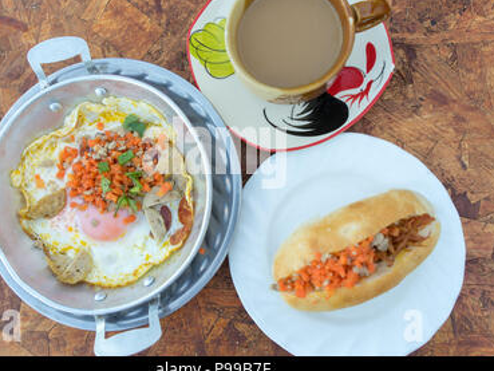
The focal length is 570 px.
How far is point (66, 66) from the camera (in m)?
0.428
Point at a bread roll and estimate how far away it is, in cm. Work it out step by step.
Pixel: (351, 236)
Opposite edges: (276, 280), (433, 210)
Size in pixels = sqrt((433 - 276)**2 + (280 - 210)**2) = 172 px
Actual size ~ 12.0 cm
Distance = focal length * actual size / size in pixels = 570 * 12.0 / 172 = 39.8 cm
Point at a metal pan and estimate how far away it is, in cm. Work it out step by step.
Pixel: (8, 198)
Opposite edges: (48, 40), (110, 351)
Size in pixels = sqrt((110 - 48)**2 + (351 - 40)**2) = 317 px
Actual size ~ 22.5 cm
Distance = focal length * actual size / size in pixels = 570 * 22.5 / 317 = 40.5 cm
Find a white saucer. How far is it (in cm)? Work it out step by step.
Pixel: (317, 197)
Opposite edges: (259, 168), (433, 334)
Size in pixels = sqrt((433 - 259)**2 + (334 - 168)**2) = 240 px
Actual size ~ 17.3 cm
Distance = focal length * actual size / size in pixels = 570 * 17.3 / 240 = 41.1 cm
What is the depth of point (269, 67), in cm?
35.9
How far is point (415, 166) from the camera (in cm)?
40.8
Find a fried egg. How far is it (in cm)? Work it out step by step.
Pixel: (85, 221)
Opposite edges: (72, 110), (115, 285)
Size in pixels = sqrt((115 - 72)**2 + (285 - 110)**2) = 180 px
Actual size ~ 13.4 cm
Distance = focal length * actual size / size in pixels = 570 * 13.4 / 180 = 42.4 cm
